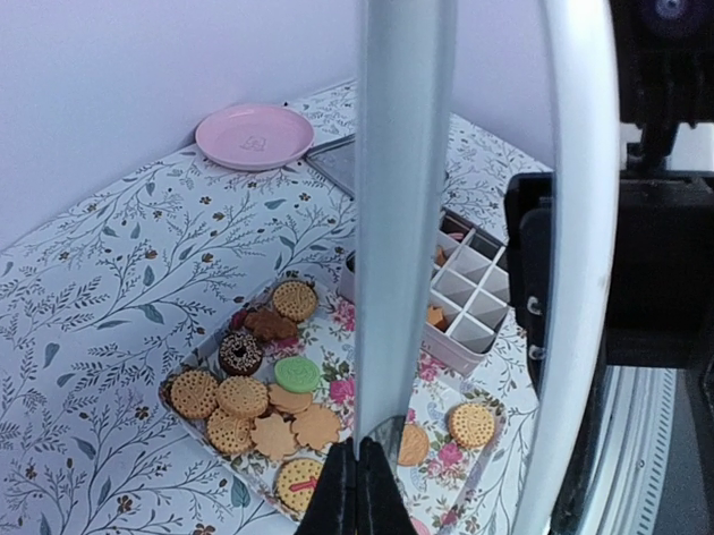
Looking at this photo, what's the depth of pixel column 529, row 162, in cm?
Approx. 75.6 cm.
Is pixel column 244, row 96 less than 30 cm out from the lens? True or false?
False.
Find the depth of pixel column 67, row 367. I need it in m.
Approx. 0.316 m.
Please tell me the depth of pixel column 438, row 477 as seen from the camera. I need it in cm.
Approx. 32.1 cm.
